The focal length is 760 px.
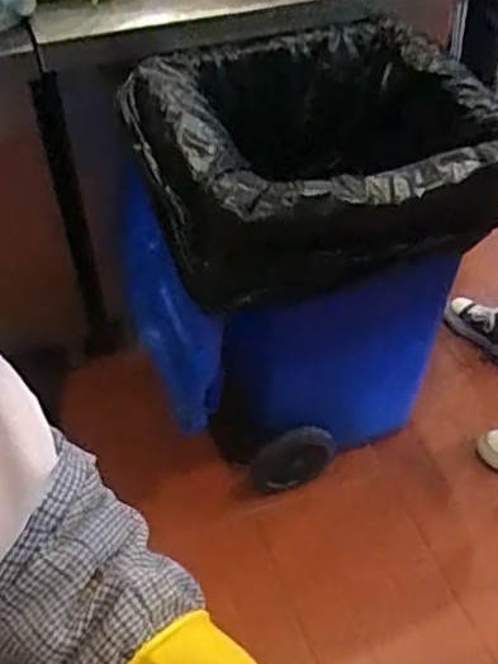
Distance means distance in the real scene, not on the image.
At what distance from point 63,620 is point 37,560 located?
2.9 centimetres

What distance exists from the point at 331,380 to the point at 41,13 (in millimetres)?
807

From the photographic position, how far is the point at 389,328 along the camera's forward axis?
4.433ft

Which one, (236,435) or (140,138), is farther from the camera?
(236,435)

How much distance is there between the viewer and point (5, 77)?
1.262 meters

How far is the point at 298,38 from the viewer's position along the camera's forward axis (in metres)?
1.372

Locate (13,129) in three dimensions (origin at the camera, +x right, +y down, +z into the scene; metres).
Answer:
(-0.388, -0.330, 1.295)

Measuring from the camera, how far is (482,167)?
3.690 ft

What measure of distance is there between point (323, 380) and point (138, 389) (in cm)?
38.0

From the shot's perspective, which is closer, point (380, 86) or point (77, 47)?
point (77, 47)

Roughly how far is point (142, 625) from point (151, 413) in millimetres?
1223

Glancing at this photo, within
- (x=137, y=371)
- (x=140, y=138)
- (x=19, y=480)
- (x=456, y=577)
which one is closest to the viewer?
(x=19, y=480)

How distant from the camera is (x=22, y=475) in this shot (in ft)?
1.037

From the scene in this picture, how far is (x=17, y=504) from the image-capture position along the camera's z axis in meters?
0.314

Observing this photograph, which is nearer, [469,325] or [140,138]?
[140,138]

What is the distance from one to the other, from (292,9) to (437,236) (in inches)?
18.87

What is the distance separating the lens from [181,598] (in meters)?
0.356

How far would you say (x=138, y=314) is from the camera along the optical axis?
151.2cm

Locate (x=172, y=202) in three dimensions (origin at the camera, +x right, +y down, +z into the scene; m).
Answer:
(-0.109, -0.185, 1.119)

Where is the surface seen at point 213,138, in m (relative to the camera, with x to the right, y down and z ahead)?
(-0.050, -0.270, 1.102)

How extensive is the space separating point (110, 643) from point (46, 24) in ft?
3.862

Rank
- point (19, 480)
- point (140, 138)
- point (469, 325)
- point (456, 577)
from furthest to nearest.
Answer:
1. point (469, 325)
2. point (456, 577)
3. point (140, 138)
4. point (19, 480)

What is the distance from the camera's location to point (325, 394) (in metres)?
1.483
